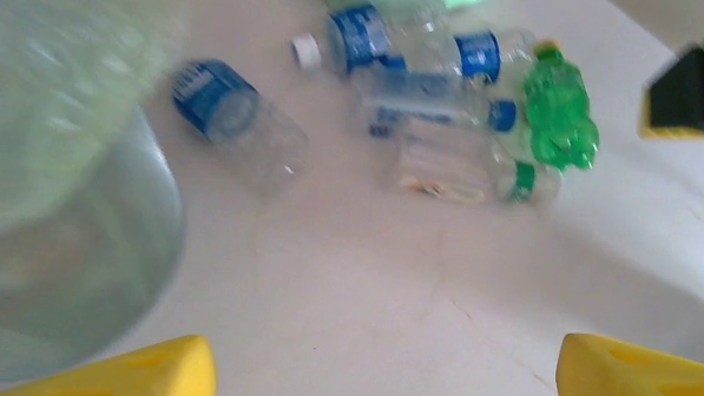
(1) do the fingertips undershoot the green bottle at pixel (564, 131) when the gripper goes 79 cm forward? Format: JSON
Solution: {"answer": false}
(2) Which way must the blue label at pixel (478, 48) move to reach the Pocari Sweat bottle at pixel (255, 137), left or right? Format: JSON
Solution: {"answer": "left"}
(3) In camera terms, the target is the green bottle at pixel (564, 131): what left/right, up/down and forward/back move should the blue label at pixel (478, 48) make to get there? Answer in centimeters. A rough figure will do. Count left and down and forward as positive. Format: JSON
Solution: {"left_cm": -7, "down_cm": 9, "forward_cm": -3}
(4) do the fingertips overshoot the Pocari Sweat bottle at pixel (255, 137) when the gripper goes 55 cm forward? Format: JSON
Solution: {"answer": true}
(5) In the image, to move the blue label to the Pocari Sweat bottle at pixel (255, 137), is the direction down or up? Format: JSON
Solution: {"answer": "down"}
